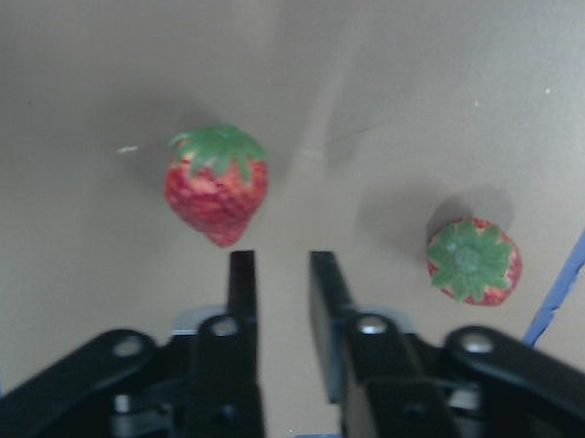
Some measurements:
Along the hand's own axes, what displacement gets it to the red strawberry near (217, 182), in inches? -> left 0.8, up 1.1, forward 0.3
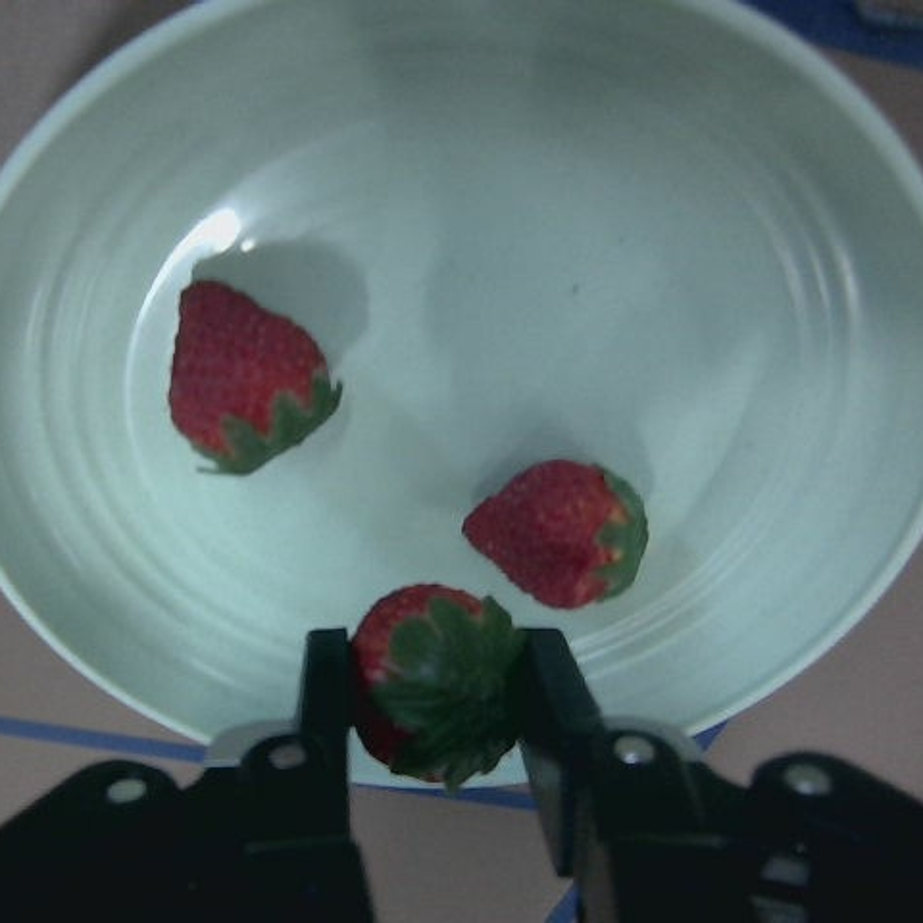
Along the hand's own axes, what displacement gets it to the red strawberry near (252, 393), in inches? -> left 1.3, up 1.9, forward 0.4
